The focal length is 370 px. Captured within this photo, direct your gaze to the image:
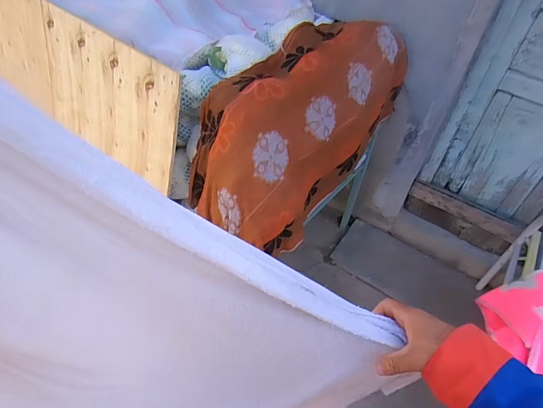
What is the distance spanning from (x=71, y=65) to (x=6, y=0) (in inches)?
16.40

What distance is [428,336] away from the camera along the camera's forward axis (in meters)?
0.39

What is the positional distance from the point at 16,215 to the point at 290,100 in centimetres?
81.2

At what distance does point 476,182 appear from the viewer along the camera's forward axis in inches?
63.29

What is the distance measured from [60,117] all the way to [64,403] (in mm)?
1280

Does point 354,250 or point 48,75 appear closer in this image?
point 48,75

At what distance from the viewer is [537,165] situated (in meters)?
1.42

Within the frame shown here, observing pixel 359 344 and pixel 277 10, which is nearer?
pixel 359 344

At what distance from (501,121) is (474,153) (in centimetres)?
17.4

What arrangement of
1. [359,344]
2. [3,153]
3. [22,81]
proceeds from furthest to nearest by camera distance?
[22,81] > [359,344] > [3,153]

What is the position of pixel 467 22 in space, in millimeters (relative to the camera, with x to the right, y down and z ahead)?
(622, -575, 1173)

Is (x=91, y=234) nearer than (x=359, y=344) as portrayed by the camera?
Yes

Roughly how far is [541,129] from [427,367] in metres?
1.34

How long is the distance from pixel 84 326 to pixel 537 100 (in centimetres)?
153.2

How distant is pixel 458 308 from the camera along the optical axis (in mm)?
1742

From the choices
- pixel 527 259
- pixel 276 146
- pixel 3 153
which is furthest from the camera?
pixel 527 259

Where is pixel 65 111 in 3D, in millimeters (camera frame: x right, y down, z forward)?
(-778, -350, 1396)

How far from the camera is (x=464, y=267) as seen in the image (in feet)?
5.70

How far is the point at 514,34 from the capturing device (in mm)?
1217

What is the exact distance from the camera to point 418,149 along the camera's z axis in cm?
154.7

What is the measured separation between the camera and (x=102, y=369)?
424 mm

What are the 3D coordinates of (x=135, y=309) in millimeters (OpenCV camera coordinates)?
(-145, 113, 396)

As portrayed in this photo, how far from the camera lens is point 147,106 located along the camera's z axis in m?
1.05
